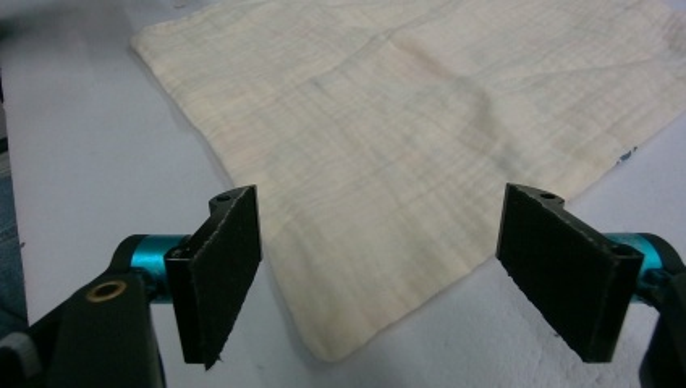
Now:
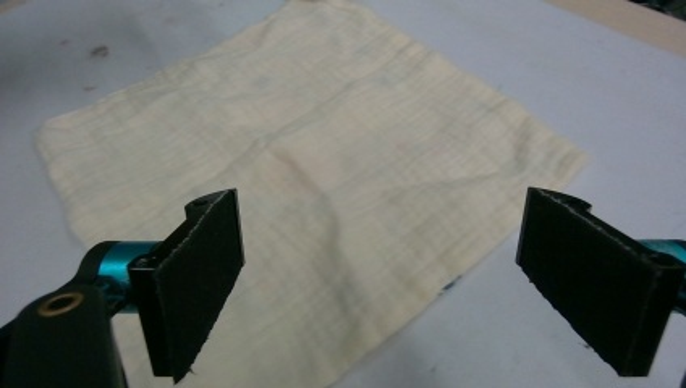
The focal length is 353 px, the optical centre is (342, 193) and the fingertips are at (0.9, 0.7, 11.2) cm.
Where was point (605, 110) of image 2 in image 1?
out of view
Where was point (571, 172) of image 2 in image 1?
out of view
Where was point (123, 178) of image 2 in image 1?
[232, 72]
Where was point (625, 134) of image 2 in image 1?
out of view
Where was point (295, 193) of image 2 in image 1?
[425, 80]
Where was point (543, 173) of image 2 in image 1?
out of view
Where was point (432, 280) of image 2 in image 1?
[605, 150]
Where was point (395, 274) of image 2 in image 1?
[558, 147]
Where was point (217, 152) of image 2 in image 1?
[330, 50]
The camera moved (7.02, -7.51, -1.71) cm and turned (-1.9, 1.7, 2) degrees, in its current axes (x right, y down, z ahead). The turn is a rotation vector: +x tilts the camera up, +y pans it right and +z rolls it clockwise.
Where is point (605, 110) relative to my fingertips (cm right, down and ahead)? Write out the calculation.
Same point in image 1: out of view, so can't triangulate
Depth ≈ 23.2 cm
Right of the camera ≈ 17.5 cm
Down from the camera ≈ -5.5 cm
Offset = (right, down, depth) − fingertips = (17.5, -5.5, 23.2) − (0.9, 0.7, 11.2) = (16.6, -6.2, 12.0) cm
Would the fingertips close on that exact spot? no
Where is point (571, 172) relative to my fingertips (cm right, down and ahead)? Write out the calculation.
Same point in image 1: out of view, so can't triangulate
Depth ≈ 21.0 cm
Right of the camera ≈ 13.8 cm
Down from the camera ≈ -1.3 cm
Offset = (right, down, depth) − fingertips = (13.8, -1.3, 21.0) − (0.9, 0.7, 11.2) = (12.9, -2.0, 9.8) cm
Would the fingertips close on that exact spot? no
